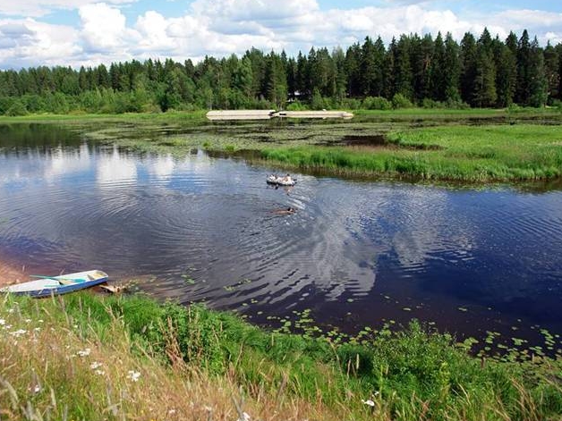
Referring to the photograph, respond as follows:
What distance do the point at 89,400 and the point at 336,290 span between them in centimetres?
994

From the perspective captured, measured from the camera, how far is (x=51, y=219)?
20.9m

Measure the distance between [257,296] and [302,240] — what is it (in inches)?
190

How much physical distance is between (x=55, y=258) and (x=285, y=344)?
31.3 feet

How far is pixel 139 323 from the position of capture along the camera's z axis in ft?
34.9

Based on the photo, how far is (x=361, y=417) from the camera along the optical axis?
605 centimetres

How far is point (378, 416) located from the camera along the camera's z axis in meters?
6.27

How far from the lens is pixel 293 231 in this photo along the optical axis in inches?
753

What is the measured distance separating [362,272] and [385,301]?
6.56 ft

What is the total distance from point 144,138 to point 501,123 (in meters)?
36.3

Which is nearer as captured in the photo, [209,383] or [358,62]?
[209,383]

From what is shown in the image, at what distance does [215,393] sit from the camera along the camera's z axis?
5054 millimetres

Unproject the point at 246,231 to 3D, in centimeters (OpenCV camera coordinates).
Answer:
(-127, 78, 1910)

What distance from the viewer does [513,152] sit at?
3230cm

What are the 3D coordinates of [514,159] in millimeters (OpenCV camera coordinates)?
(13390, -2935, 30421)

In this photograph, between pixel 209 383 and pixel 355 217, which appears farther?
pixel 355 217

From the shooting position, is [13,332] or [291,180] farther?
[291,180]

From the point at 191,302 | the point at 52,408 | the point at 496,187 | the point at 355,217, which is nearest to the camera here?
the point at 52,408

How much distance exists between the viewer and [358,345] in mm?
10896

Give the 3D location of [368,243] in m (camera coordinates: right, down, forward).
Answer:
(2.97, 1.13, 17.89)

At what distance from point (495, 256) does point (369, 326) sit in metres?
6.66

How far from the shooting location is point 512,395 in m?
7.98

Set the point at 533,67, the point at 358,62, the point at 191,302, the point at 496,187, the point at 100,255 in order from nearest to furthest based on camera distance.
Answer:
the point at 191,302 < the point at 100,255 < the point at 496,187 < the point at 533,67 < the point at 358,62
